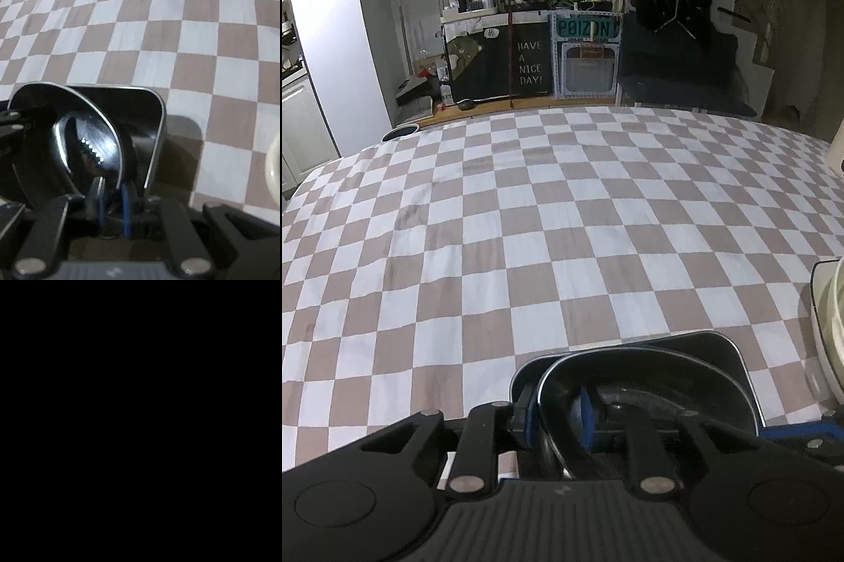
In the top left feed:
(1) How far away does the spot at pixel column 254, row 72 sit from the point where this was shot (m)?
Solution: 0.228 m, roughly.
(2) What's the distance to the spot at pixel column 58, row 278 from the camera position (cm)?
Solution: Looks like 5.3 cm.
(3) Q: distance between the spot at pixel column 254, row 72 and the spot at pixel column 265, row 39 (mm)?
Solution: Straight line: 39 mm.
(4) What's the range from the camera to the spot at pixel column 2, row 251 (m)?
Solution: The camera is 0.064 m from the spot at pixel column 2, row 251.
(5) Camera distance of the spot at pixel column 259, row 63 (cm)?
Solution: 22.9 cm from the camera.
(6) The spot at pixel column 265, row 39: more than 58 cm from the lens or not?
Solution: No.
